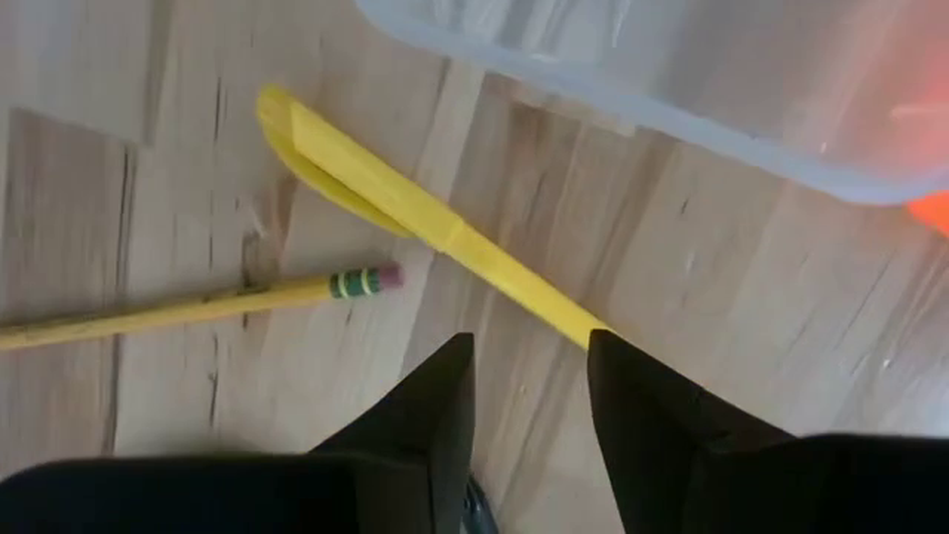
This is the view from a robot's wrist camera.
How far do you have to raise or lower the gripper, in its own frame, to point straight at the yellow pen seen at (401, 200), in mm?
For the arm to point straight at the yellow pen seen at (401, 200), its up/down shift in the gripper's own frame is 27 mm up.
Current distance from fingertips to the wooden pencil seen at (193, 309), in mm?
The distance separating the wooden pencil seen at (193, 309) from the fingertips is 106 mm.
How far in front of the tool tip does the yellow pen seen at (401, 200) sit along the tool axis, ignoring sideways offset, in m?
Measured along the approach axis, the fingertips are short of the yellow pen seen at (401, 200) by 0.033 m.
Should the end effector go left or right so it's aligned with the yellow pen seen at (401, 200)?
With the gripper as reference, the yellow pen seen at (401, 200) sits to the left.
